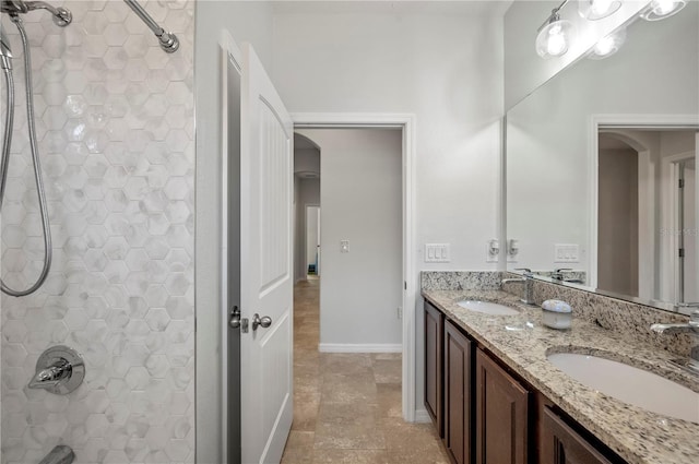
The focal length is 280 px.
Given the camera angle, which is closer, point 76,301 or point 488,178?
point 76,301

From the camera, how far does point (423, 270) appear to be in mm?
1903

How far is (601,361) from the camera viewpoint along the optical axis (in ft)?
2.99

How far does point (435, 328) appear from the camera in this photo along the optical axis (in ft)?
5.44

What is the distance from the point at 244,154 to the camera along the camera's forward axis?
1.06 meters

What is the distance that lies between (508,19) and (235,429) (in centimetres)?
287

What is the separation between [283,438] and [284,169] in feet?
5.07

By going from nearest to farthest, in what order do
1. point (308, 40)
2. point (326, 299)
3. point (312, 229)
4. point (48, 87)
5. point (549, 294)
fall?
1. point (48, 87)
2. point (549, 294)
3. point (308, 40)
4. point (326, 299)
5. point (312, 229)

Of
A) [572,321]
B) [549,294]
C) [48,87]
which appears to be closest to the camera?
[48,87]

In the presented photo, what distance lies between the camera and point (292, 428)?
182 cm

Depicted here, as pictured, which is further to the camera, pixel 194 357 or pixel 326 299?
pixel 326 299

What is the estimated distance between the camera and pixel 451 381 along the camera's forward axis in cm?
142

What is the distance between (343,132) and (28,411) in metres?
2.94

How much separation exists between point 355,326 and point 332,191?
5.02 feet

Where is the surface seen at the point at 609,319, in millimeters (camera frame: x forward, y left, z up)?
(1120, -1043, -350)

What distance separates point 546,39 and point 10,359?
259 centimetres

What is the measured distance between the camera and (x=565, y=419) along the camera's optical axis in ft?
2.24

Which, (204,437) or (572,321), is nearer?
(204,437)

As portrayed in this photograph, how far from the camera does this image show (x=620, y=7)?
1096 mm

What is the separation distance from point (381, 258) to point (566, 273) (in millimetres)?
1866

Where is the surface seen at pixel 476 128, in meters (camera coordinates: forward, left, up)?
(1.92, -0.87, 0.71)

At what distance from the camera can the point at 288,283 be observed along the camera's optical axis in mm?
1696

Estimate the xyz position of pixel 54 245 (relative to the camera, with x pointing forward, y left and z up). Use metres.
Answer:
(0.94, 0.99, -0.04)
